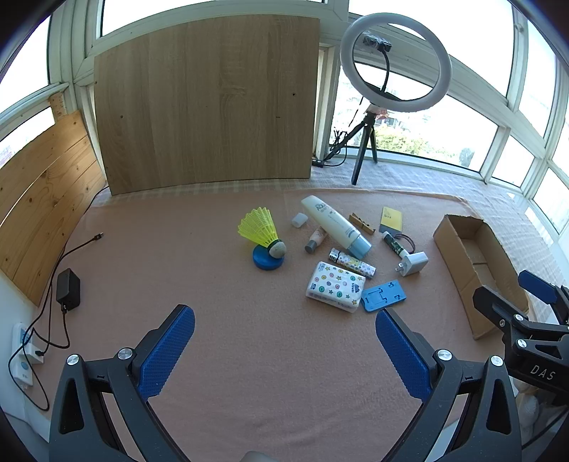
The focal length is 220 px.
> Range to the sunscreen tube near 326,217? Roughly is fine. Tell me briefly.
Looks like 0.36 m.
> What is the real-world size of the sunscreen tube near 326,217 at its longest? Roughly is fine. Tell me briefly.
My estimate is 0.14 m.
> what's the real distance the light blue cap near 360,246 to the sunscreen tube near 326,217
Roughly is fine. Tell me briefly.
I get 0.07 m.
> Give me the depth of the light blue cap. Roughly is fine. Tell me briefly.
Maybe 0.35 m.
